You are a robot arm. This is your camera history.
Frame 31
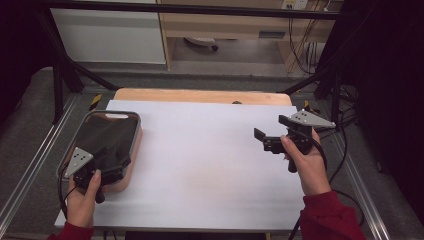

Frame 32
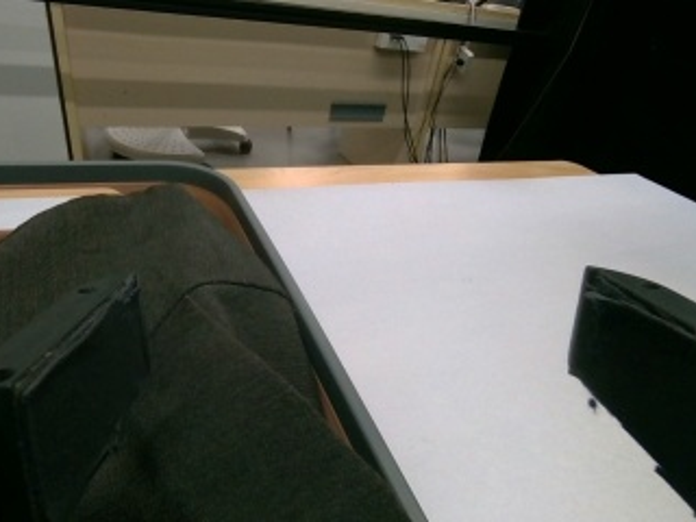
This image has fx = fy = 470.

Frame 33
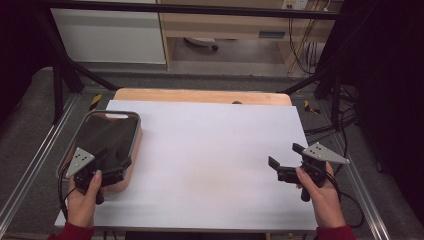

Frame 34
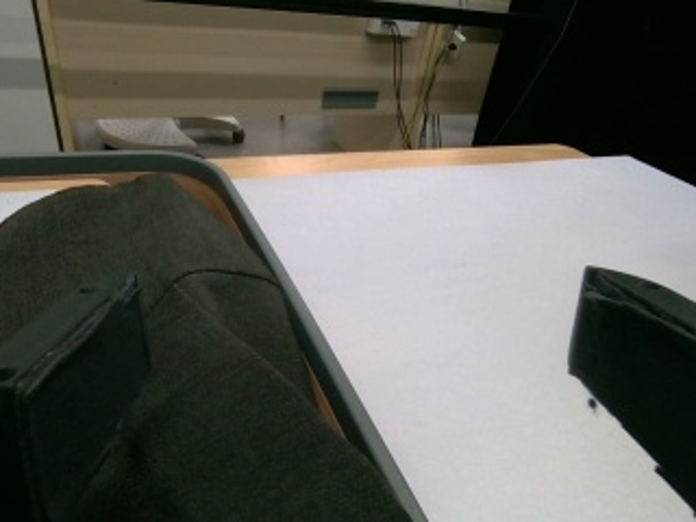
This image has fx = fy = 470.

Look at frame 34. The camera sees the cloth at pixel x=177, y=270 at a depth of 6.1 inches.
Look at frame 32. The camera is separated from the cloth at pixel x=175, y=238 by 7.7 inches.
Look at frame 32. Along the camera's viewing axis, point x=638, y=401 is 3.3 inches out.
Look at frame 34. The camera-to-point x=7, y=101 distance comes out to 44.3 inches.
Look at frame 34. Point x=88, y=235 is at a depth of 7.5 inches.
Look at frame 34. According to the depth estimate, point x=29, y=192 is 14.1 inches from the camera.
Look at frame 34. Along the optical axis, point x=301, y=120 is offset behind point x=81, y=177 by 89.3 inches.
